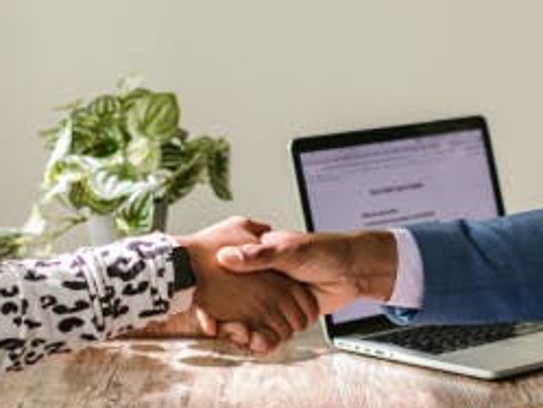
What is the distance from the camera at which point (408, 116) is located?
12.7 feet

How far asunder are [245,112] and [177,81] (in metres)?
0.16

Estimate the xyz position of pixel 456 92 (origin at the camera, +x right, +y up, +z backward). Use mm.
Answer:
(404, 242, -3861)

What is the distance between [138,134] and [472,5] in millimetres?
1651

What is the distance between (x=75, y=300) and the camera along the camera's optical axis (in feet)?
5.51

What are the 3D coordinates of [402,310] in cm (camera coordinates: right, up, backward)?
(15, -12, -200)

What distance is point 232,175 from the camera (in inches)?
153

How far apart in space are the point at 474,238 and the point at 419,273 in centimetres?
8

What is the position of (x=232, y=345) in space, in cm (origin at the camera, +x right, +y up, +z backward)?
(-5, -17, -210)

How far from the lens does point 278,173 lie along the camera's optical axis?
12.8ft

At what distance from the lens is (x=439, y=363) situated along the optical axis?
2.01 metres

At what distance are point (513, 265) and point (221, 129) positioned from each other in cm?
192

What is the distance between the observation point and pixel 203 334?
2150mm

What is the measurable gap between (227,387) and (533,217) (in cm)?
42

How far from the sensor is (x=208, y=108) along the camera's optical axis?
3888mm

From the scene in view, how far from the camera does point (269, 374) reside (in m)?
2.01

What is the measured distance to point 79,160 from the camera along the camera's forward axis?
2.29 meters

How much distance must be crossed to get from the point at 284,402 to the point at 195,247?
7.6 inches
